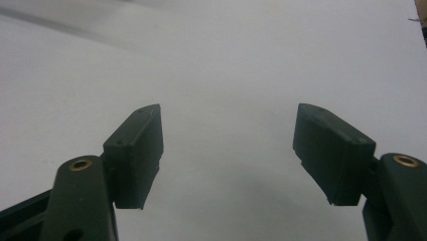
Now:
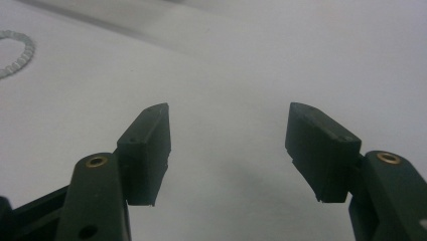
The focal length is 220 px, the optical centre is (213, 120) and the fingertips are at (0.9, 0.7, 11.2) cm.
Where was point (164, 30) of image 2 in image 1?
[113, 28]
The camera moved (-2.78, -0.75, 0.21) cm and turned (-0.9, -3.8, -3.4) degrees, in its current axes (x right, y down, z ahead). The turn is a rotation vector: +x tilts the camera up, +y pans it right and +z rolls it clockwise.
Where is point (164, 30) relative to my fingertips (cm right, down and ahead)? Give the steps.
Same point in image 1: (113, 28)
Lens distortion: small
With the camera's turn undone = (113, 28) rotated by (0.9, 3.8, 3.4) degrees = (135, 21)
Disparity in x = 135 − 164 = -29 px
Pixels from centre = 135 − 213 = -78 px
Depth = (focal length × move right − pixels from centre × move ahead) ÷ disparity = (220 × (-2.78) − (-78) × 0.21) ÷ (-29) = (-611.6 − (-16.38)) ÷ (-29) = -595.22 ÷ (-29) = 20.5 cm
Right of the camera = (x − centre x) × depth ÷ focal length = (164 − 213) × 20.5 ÷ 220 = -4.6 cm
Down from the camera = (y − centre y) × depth ÷ focal length = (30 − 120) × 20.5 ÷ 220 = -8.4 cm
Offset = (right, down, depth) − fingertips = (-4.6, -8.4, 20.5) − (0.9, 0.7, 11.2) = (-5.5, -9.1, 9.3) cm
Would closing now pinch that exact spot? no
